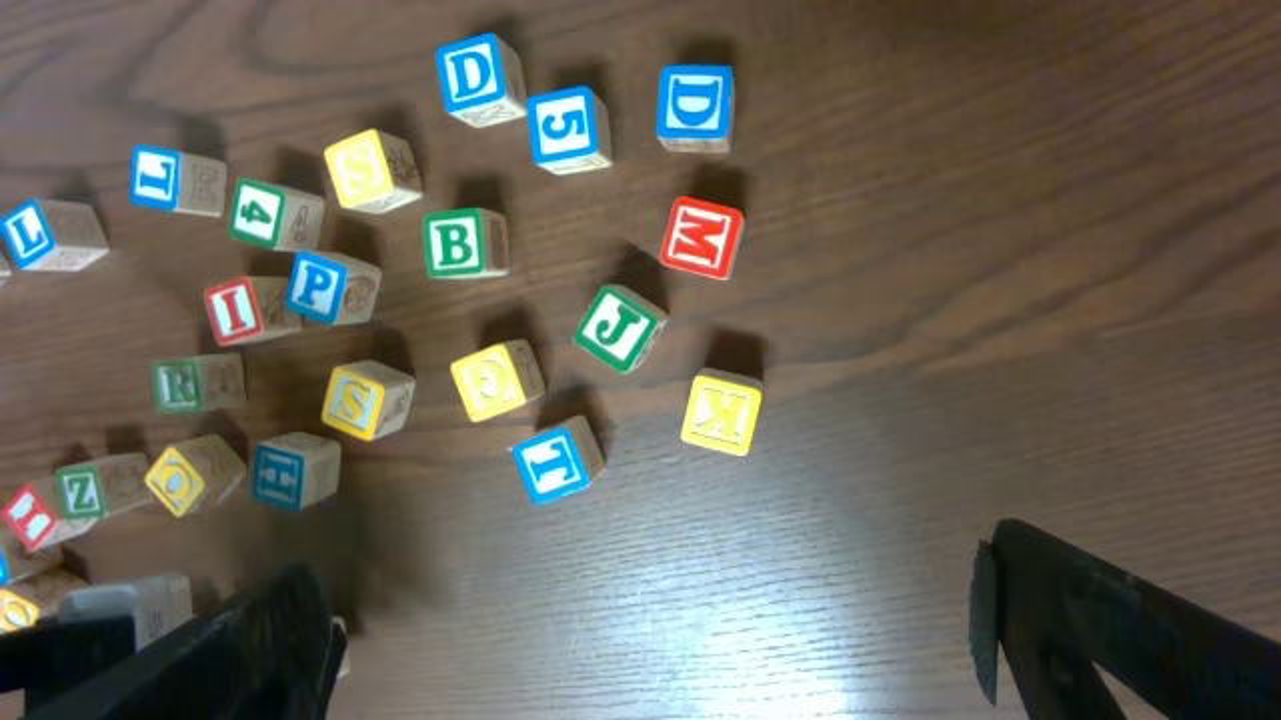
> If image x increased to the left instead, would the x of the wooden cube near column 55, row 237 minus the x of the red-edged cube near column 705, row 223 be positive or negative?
positive
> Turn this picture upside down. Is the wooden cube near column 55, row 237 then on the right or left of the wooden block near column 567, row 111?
right
